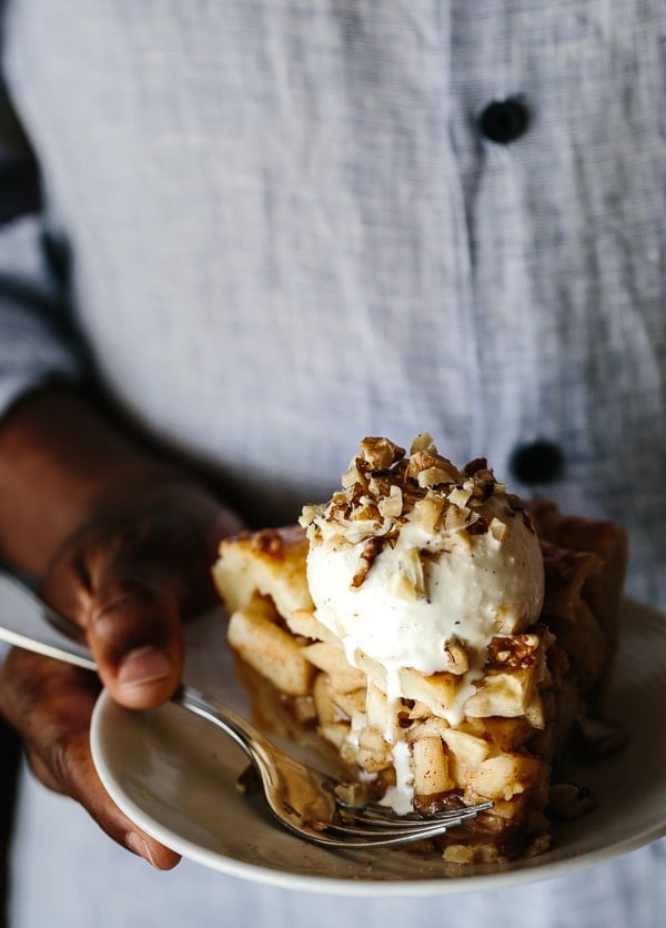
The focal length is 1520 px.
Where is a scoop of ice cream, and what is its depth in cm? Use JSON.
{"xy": [421, 561], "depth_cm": 36.9}
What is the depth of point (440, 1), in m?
0.452
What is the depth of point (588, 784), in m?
0.394
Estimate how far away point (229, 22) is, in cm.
48.4
